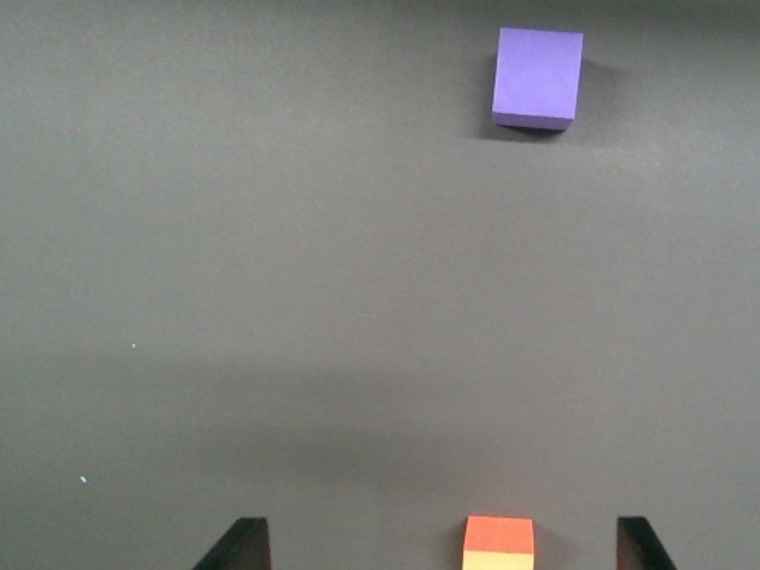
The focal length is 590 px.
A grasp on the purple block @ 539,63 requires a jaw opening of about 2.3 inches.
In this photo, of the orange block @ 499,547 and the purple block @ 539,63, the more distant one is the orange block.
The orange block @ 499,547 lies at a distance from the purple block @ 539,63 of about 15.2 inches.
